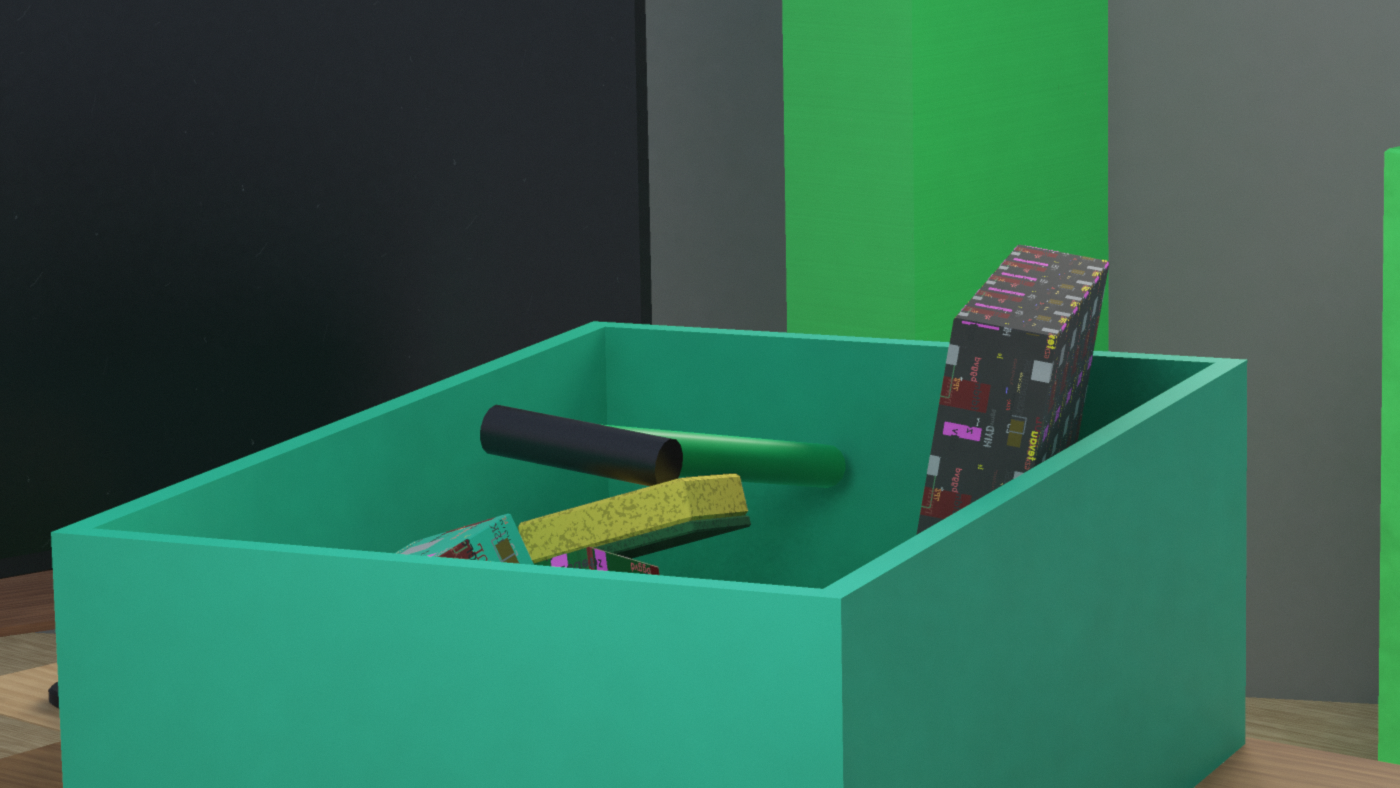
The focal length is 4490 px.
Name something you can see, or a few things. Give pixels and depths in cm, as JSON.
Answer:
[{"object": "sponge", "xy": [642, 519], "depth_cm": 227.4}]

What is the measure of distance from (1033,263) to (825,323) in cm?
284.8

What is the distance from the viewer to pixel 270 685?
2075 millimetres

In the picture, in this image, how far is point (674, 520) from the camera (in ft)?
7.434

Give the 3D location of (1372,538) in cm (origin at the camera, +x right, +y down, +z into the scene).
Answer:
(88.1, 18.9, 587.8)

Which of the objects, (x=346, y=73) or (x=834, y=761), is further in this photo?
(x=346, y=73)

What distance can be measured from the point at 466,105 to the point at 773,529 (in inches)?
12.73

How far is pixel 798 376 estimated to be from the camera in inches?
101.73

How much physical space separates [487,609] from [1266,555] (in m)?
3.992

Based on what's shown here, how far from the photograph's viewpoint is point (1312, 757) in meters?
2.498

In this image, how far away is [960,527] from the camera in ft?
6.833

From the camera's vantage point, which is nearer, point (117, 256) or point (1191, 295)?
point (117, 256)

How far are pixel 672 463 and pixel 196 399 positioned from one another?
400 millimetres

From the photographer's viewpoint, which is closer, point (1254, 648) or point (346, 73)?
point (346, 73)

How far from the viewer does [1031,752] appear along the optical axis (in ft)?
7.192

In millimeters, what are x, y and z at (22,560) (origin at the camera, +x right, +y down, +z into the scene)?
(-384, 94, 2547)

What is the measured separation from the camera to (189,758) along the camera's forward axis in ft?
6.889

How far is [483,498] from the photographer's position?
2.495m
